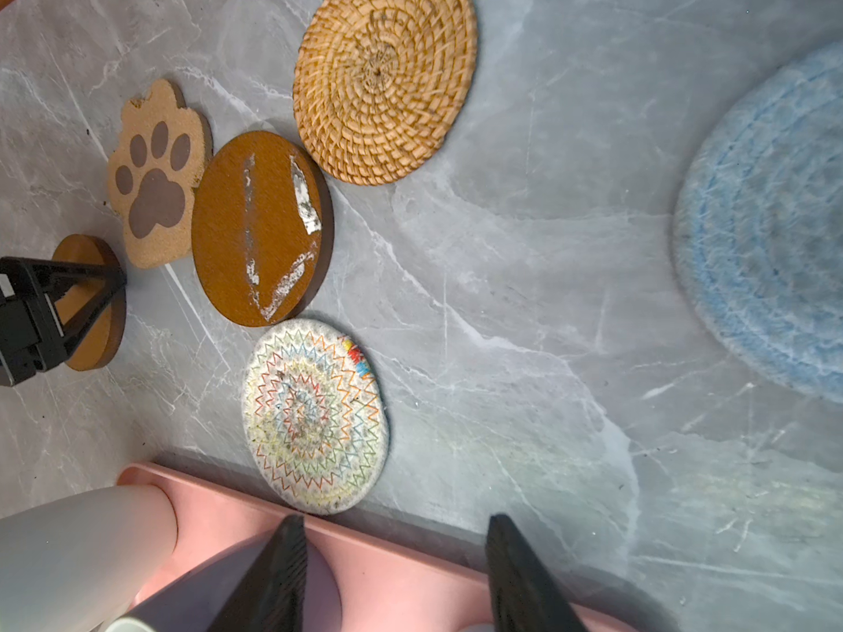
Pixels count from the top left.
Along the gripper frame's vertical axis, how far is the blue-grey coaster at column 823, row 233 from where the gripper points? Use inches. up by 2.1
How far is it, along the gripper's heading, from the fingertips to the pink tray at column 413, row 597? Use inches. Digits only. 2.2
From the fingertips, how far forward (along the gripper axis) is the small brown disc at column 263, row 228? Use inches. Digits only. 6.5
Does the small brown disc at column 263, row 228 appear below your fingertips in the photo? no
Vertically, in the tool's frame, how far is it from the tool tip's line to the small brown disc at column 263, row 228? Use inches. up by 1.0
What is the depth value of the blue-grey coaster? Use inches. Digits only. 5.0
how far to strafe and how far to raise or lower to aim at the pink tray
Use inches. right by 0.3; down by 5.0
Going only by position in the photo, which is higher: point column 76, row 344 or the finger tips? point column 76, row 344
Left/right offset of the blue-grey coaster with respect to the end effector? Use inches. right by 5.5
